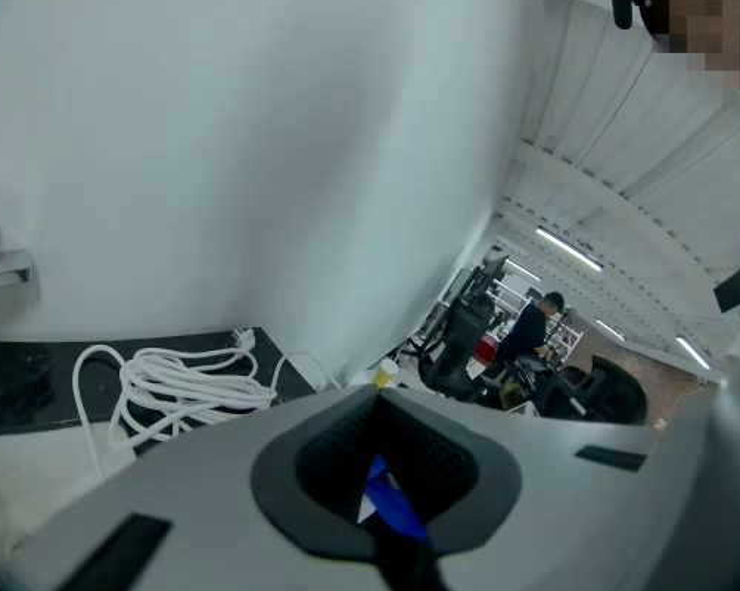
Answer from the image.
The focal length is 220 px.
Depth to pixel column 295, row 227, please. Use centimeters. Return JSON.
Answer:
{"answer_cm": 60}
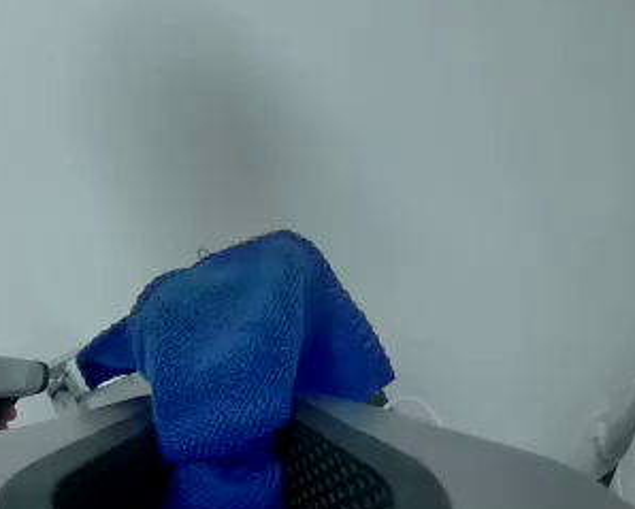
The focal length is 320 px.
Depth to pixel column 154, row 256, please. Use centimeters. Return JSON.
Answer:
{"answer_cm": 52}
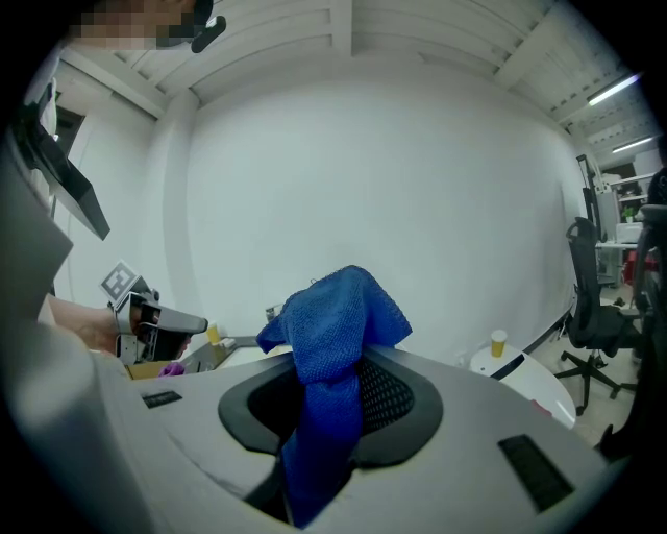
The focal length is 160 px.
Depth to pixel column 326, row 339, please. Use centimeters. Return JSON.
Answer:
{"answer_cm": 8}
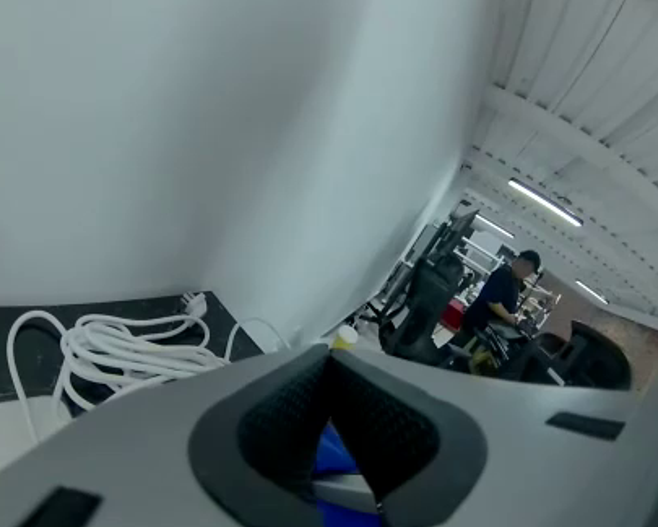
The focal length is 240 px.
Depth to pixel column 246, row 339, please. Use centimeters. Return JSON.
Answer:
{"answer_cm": 61}
